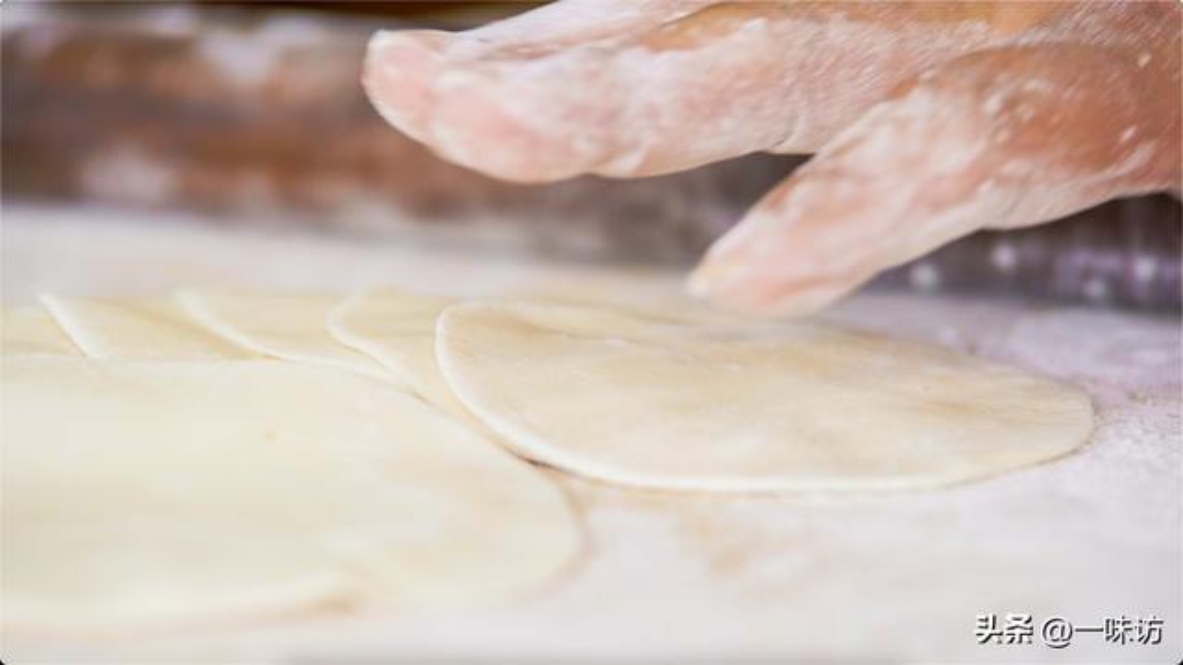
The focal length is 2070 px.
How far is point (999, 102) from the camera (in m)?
0.265
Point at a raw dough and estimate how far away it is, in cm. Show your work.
Position in the image: (743, 403)
Endpoints: (444, 370), (1087, 436)
Size in pixels = sqrt((1087 - 444)^2 + (436 - 370)^2) = 646 px
Actual size ≈ 8.8 cm
Distance = focal length * actual size / size in pixels = 2070 * 8.8 / 646 = 28.2 cm
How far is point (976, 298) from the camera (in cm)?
36.7
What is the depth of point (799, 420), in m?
0.278
